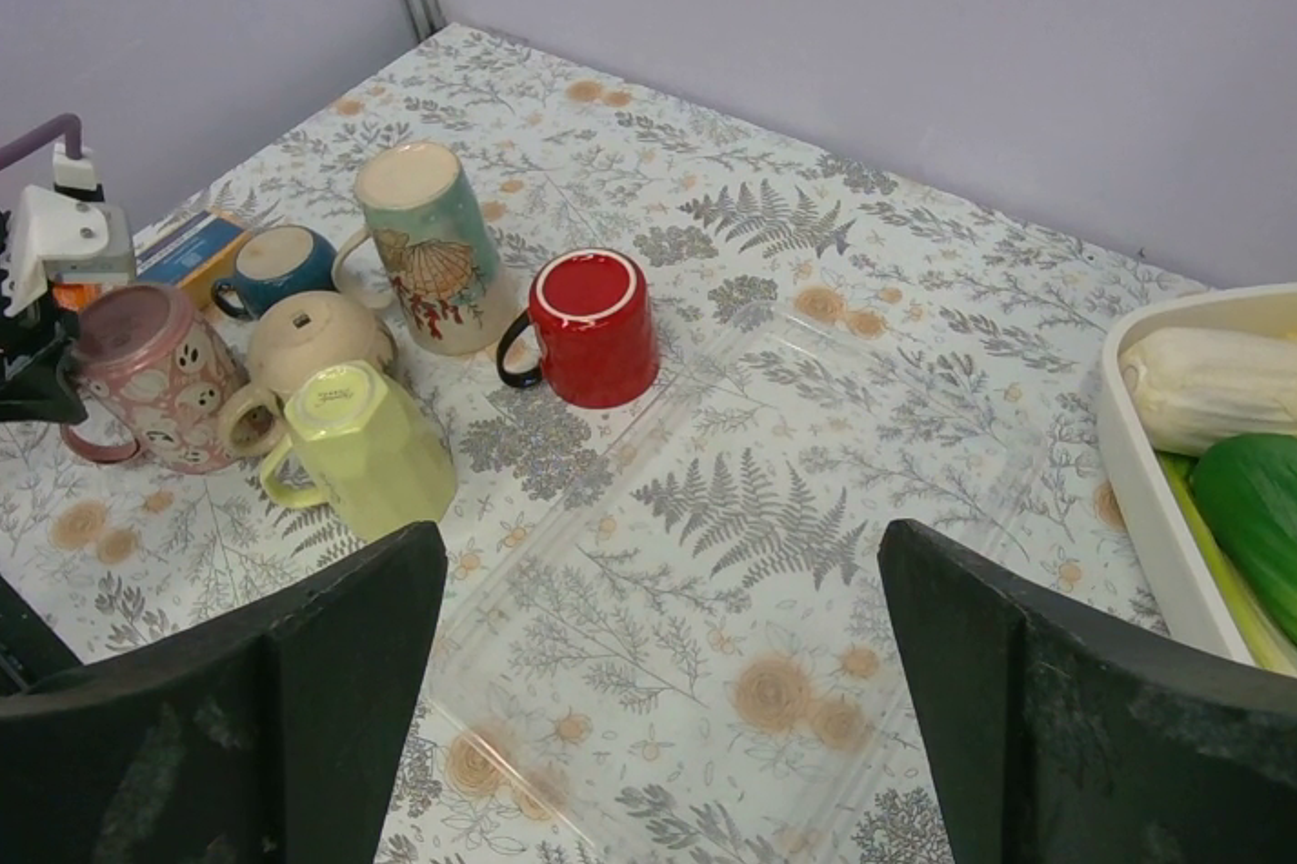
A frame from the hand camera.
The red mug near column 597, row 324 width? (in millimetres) I'd say 94 millimetres.
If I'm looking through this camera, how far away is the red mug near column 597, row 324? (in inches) It's about 20.6 inches away.
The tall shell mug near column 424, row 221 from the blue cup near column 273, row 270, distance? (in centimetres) Around 16.1 centimetres.
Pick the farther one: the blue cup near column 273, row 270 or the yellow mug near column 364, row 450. Looks like the blue cup.
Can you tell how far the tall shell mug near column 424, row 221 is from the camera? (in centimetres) That's 53.2 centimetres.
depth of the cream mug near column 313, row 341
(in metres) About 0.525 metres from the camera.
